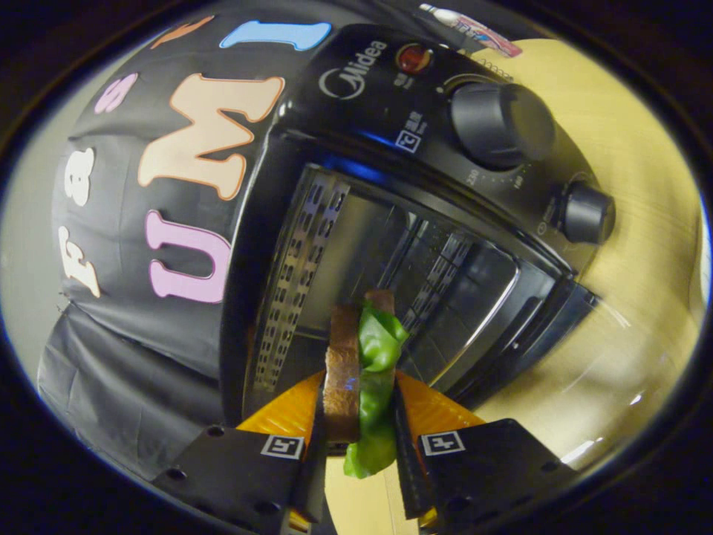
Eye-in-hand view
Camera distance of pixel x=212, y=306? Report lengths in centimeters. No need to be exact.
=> 64 centimeters
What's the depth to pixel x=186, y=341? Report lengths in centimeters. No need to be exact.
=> 67 centimeters
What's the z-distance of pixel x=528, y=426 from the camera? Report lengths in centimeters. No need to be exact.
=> 11 centimeters
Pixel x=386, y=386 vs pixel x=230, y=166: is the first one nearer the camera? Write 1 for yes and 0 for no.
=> 1
